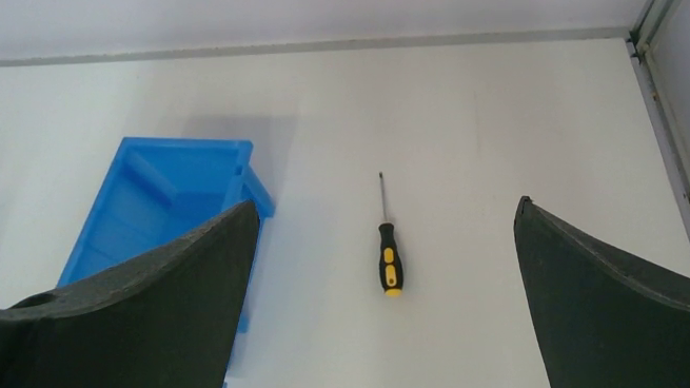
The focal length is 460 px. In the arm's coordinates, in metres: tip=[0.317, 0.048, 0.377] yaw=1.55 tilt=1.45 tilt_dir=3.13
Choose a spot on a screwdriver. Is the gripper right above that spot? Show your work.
Screwdriver: at (390, 260)
Spot straight below the gripper: (426, 367)
Offset right in the image ≈ -0.034 m
Offset up in the image ≈ 0.104 m
Image right, in the arm's axes = (cos(yaw), sin(yaw)) = (cos(1.55), sin(1.55)) = (0.021, 1.000)
Image up, in the arm's axes = (-sin(yaw), cos(yaw)) = (-1.000, 0.021)
Move = offset right * image right + offset up * image up = -0.034 * (0.021, 1.000) + 0.104 * (-1.000, 0.021) = (-0.105, -0.032) m
New position = tip + move = (0.317, 0.048) + (-0.105, -0.032) = (0.212, 0.016) m
Distance to move = sqrt((-0.105)^2 + (-0.032)^2) = 0.110 m
Lined up (within 0.02 m)? 0.110 >= 0.02, so no
